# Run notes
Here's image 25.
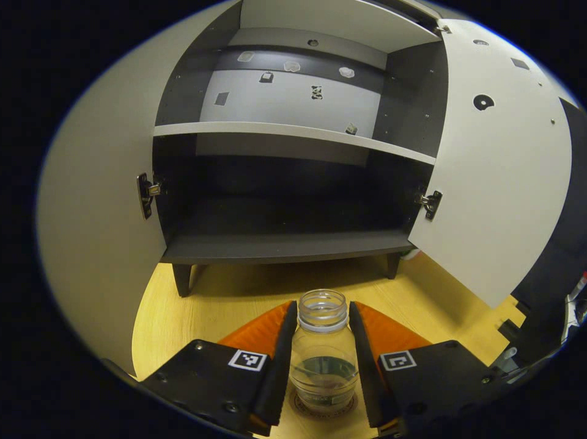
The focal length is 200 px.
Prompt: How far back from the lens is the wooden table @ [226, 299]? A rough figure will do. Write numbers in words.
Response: Three hundred twenty-eight millimetres.

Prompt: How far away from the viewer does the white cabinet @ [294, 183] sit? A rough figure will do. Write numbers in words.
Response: Five hundred twelve millimetres.

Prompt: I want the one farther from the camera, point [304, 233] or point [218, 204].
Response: Point [218, 204].

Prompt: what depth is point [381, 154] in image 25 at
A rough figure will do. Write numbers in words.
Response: Four hundred forty-four millimetres.

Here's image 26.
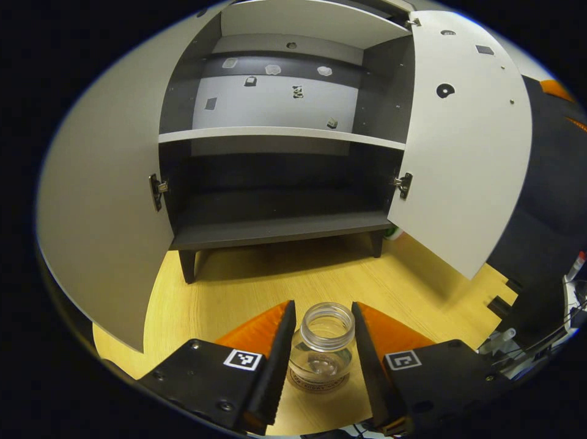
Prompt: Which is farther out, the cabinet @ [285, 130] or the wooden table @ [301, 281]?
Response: The wooden table.

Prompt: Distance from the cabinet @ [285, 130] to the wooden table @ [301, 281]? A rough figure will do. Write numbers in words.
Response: Three hundred twenty-six millimetres.

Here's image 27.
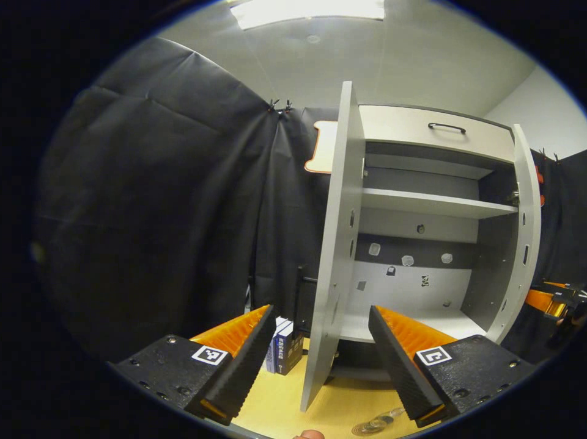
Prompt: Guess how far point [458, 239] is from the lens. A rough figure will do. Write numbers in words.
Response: Five hundred ten millimetres.

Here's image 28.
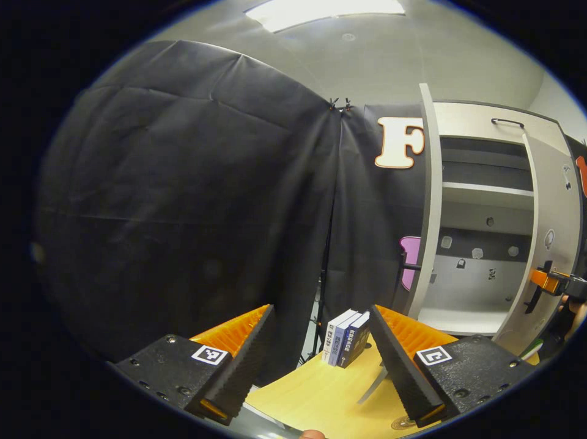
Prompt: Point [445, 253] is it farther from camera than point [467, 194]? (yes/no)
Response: Yes.

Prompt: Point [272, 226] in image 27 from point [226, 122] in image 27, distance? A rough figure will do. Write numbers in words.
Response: Four hundred eighty-seven millimetres.

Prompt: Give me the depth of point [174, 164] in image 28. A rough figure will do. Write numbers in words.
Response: Three hundred fifty-five millimetres.

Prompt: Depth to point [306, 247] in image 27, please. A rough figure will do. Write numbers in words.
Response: Seven hundred seventy-nine millimetres.

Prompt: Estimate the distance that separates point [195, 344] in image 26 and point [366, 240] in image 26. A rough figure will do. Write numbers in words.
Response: Five hundred thirty-six millimetres.

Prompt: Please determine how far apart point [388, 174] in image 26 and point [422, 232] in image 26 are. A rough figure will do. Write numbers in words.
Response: One hundred sixty-seven millimetres.

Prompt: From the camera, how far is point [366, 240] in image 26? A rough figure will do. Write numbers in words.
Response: Five hundred thirty-five millimetres.

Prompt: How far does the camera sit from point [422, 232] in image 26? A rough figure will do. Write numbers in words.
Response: Three hundred five millimetres.

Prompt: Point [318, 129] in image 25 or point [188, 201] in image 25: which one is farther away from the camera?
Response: Point [188, 201] in image 25.

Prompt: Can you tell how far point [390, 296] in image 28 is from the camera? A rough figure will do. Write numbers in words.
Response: Six hundred eighty-nine millimetres.

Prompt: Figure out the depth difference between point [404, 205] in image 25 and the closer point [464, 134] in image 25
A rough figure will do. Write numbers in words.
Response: One hundred seventy millimetres.

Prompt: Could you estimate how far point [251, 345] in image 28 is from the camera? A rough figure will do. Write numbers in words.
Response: Eighty-eight millimetres.

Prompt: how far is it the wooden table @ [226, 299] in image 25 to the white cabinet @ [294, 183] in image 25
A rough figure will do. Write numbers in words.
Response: Three hundred fifty-eight millimetres.

